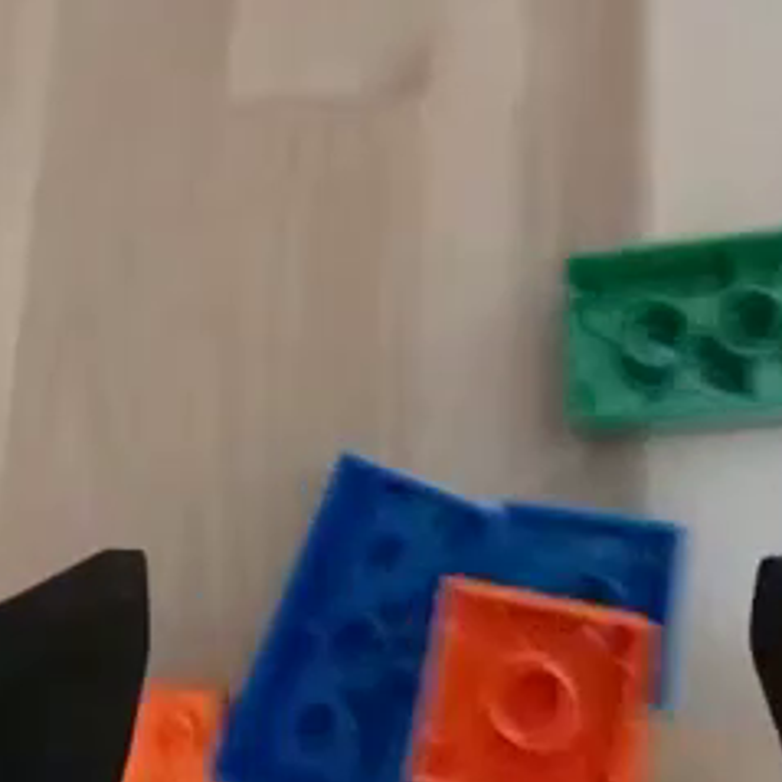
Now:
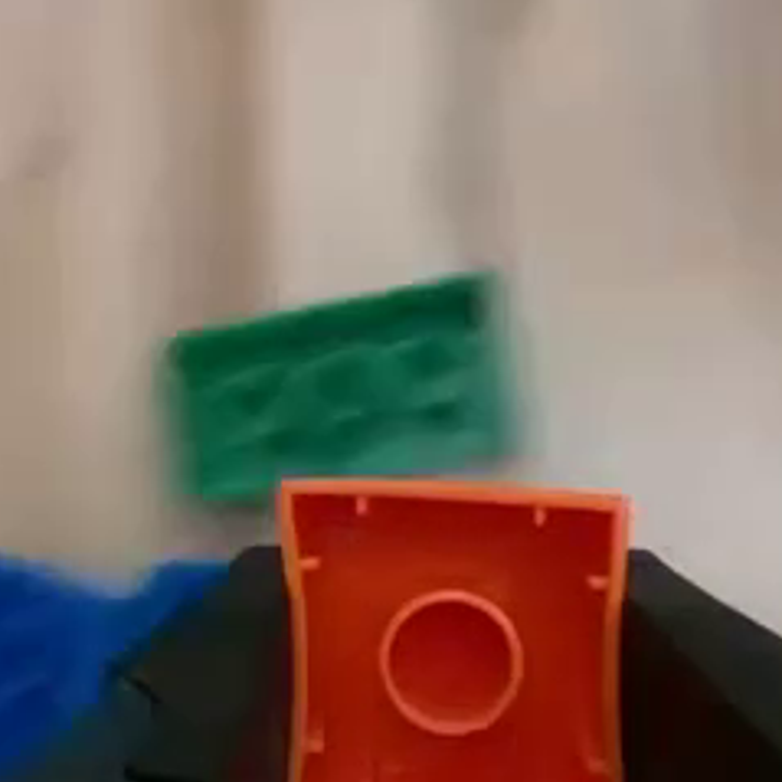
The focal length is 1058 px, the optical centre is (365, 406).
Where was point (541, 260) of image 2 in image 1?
out of view
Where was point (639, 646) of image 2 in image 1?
on the gripper
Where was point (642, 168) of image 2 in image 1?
out of view
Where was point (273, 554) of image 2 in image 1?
on the gripper
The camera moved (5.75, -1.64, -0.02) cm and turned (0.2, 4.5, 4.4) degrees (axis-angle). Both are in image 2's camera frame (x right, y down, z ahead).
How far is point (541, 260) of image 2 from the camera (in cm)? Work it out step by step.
Same point in image 1: out of view, so can't triangulate
Depth by eye ~ 21.2 cm
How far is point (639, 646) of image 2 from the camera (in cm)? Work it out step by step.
Same point in image 1: it moves with the camera, so can't triangulate
Depth by eye ~ 9.0 cm
